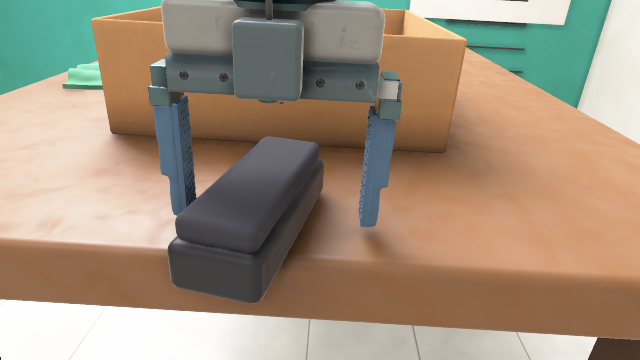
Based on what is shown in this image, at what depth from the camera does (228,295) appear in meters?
0.217

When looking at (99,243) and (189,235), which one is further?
(99,243)

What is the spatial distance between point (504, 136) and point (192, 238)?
0.393m

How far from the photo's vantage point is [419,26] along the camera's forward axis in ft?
1.884

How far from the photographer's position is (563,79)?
108.76 inches

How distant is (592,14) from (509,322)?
2990 mm

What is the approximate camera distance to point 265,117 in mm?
415

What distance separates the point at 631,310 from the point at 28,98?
640 millimetres

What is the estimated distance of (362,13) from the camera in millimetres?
207

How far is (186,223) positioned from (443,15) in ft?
8.984

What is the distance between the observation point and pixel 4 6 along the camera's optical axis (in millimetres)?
2694

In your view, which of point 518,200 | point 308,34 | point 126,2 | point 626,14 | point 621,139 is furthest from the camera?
point 126,2

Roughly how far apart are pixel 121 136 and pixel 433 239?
1.051ft

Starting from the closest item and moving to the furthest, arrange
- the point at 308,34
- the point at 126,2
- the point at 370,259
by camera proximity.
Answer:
the point at 308,34
the point at 370,259
the point at 126,2

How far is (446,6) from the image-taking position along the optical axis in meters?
2.588

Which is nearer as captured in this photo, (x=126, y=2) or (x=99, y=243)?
(x=99, y=243)

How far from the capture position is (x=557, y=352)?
1.176 metres

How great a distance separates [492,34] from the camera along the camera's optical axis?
2.660 m

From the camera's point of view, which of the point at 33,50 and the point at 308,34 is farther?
the point at 33,50

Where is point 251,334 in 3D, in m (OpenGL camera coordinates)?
(-0.190, -0.429, -1.181)

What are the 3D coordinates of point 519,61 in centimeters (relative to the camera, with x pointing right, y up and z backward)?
(127.6, 75.8, -272.4)

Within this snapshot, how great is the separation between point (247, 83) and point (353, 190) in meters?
0.164

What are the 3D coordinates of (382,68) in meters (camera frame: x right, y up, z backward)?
(0.057, 0.102, -0.391)
